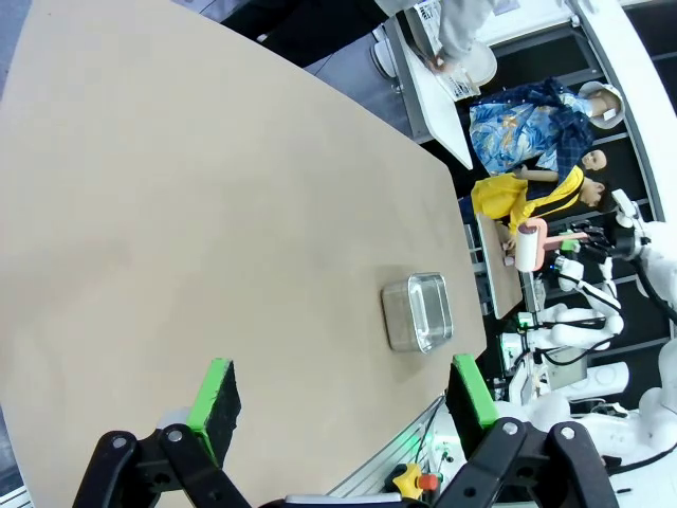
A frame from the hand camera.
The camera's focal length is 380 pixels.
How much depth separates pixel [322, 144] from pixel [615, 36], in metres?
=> 2.72 m behind.
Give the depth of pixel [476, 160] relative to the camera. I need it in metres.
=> Depth: 1.93 m.
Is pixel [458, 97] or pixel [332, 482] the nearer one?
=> That would be pixel [332, 482].
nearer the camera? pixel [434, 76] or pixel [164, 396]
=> Pixel [164, 396] is nearer the lens.
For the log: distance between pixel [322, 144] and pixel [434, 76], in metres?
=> About 1.17 m, straight-line.
